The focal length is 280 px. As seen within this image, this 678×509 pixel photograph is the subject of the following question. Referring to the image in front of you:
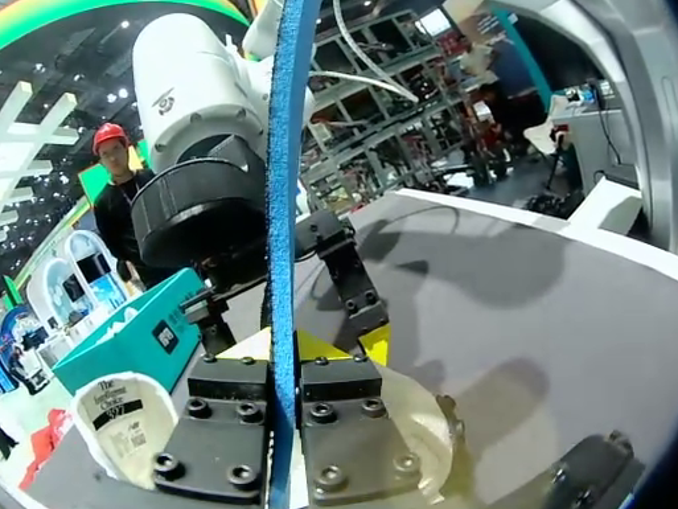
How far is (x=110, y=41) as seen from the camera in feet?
8.421

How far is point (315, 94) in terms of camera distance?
1.973 m

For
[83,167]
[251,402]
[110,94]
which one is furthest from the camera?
[83,167]

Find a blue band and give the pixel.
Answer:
(287, 179)

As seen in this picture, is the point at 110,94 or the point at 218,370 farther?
the point at 110,94

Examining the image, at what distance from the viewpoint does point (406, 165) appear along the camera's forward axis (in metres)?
2.406

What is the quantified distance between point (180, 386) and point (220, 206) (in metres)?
0.432

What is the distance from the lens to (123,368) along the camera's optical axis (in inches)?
13.17

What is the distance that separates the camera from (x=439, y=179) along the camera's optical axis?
8.489 ft

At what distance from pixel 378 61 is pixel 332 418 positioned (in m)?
2.508

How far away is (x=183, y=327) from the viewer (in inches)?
19.84

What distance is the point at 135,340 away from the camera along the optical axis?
0.356 meters

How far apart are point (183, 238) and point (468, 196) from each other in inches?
107.53

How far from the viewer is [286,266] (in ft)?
0.260

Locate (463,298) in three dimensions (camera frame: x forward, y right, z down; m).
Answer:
(0.294, 0.142, 0.051)

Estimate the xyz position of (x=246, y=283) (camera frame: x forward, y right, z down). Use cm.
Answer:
(18.1, -6.2, 2.0)

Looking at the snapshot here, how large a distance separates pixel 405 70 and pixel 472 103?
2.709 feet

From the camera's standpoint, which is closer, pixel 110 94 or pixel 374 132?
pixel 374 132
